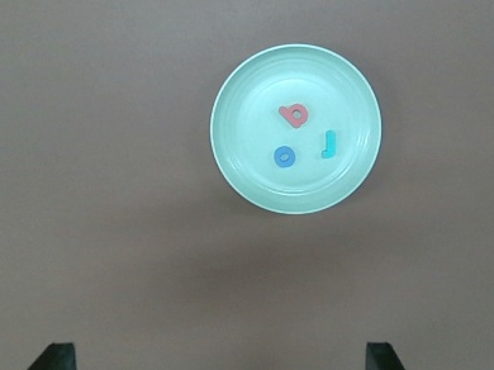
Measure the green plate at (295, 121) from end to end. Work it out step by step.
Real span ≈ 19.7 cm
Edges: (210, 129), (381, 129)
Apparent span = 381 − 210 = 171 px
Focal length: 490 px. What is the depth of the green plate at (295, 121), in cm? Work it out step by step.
Depth = focal length × real span ÷ apparent span = 490 × 19.7 ÷ 171 = 56.5 cm
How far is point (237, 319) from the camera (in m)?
0.638
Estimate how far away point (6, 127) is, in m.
0.594
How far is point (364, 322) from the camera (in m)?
0.637
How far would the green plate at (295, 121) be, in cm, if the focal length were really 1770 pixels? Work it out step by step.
Depth = focal length × real span ÷ apparent span = 1770 × 19.7 ÷ 171 = 203.9 cm
